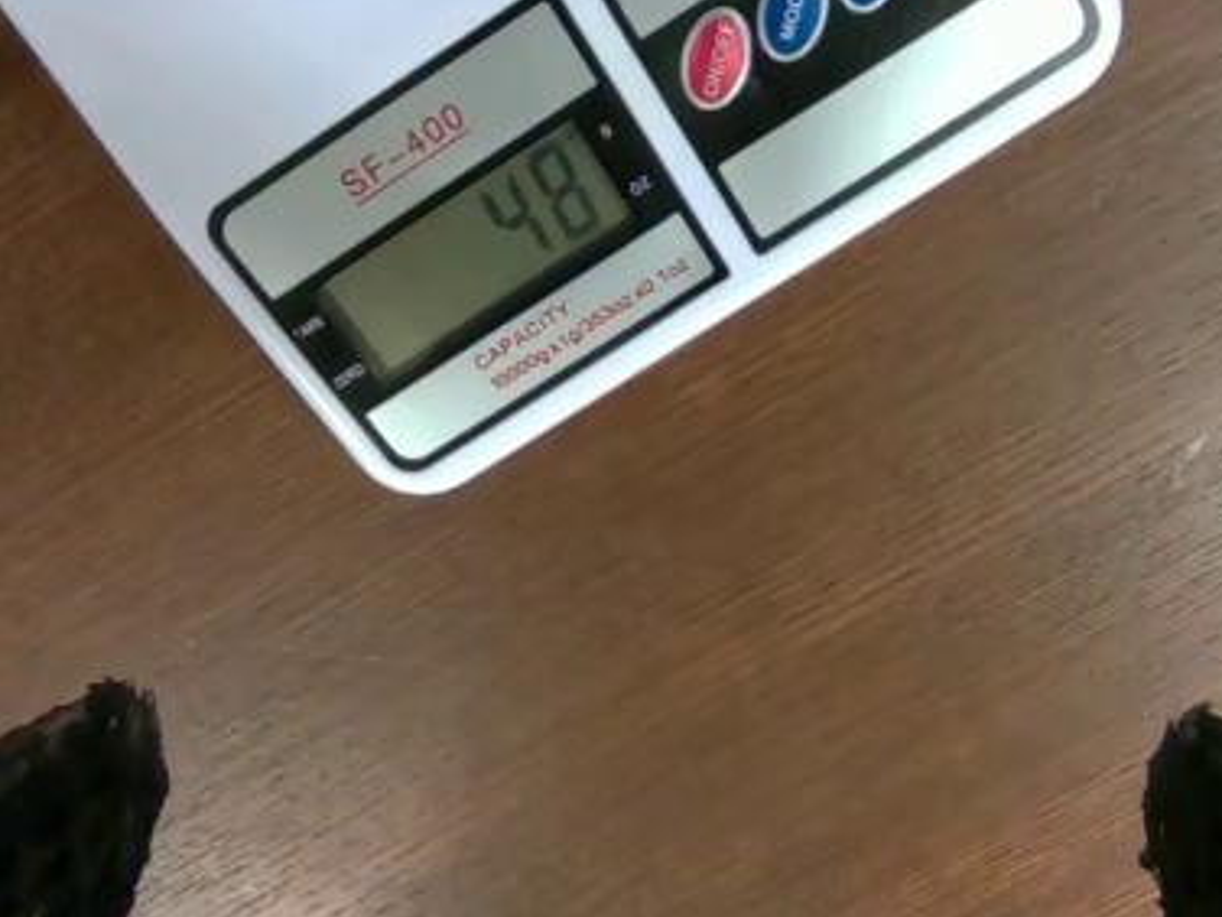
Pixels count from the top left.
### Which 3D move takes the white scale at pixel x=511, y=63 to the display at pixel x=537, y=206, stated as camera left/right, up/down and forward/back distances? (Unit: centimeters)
right 0.3, down 2.1, forward 0.8

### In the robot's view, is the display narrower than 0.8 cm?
no

